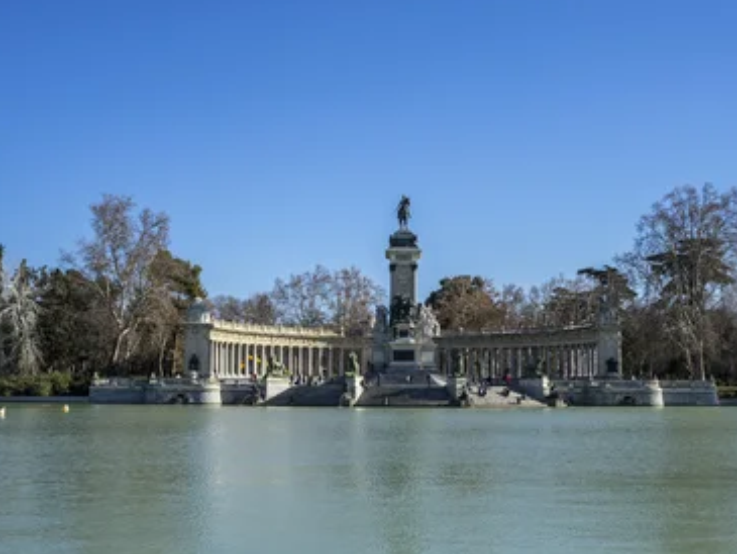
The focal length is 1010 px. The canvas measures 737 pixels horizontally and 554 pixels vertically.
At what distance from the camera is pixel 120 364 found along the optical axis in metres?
77.2

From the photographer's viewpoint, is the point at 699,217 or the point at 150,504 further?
the point at 699,217

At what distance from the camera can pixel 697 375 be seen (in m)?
72.8

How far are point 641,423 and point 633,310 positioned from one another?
29.9 m

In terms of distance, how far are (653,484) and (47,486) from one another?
10862 mm

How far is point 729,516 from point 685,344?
52.9 m

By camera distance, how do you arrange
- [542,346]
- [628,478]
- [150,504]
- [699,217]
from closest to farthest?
[150,504]
[628,478]
[699,217]
[542,346]

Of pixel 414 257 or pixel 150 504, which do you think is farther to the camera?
pixel 414 257

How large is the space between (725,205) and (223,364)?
129ft

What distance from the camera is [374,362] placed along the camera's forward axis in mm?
77346

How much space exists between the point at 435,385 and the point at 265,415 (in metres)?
16.6

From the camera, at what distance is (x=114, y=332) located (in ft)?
241

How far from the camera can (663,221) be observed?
66593 millimetres

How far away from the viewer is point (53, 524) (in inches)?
532

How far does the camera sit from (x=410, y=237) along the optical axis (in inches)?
3142

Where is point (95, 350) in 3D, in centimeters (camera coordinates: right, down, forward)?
(-2114, 574, 7847)

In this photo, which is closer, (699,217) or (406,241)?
(699,217)

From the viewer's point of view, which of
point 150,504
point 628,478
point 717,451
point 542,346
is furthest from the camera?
point 542,346

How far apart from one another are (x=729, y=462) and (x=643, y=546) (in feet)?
38.1

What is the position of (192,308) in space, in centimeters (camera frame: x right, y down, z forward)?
(-1309, 236, 7539)

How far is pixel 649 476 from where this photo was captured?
19340 millimetres

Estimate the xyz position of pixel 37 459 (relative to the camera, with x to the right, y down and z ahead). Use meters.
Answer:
(-7.59, 4.19, 23.09)

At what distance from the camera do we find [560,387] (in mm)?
65423
